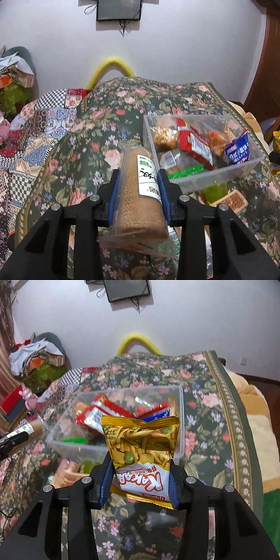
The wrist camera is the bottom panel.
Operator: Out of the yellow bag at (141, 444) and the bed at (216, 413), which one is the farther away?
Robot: bed
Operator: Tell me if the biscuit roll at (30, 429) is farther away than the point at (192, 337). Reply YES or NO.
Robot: NO
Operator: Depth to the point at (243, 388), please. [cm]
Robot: 28.8
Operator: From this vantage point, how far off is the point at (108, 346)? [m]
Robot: 1.267
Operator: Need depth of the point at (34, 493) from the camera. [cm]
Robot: 20.3
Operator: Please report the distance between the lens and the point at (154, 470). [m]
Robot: 0.093
